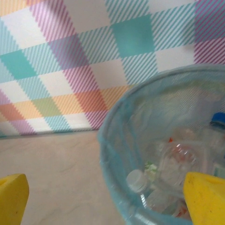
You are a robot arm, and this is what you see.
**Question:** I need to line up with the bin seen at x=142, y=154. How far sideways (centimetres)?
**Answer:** Something like 7.5cm right.

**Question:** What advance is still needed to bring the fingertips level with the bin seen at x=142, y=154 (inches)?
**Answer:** The bin seen at x=142, y=154: 8.5in.

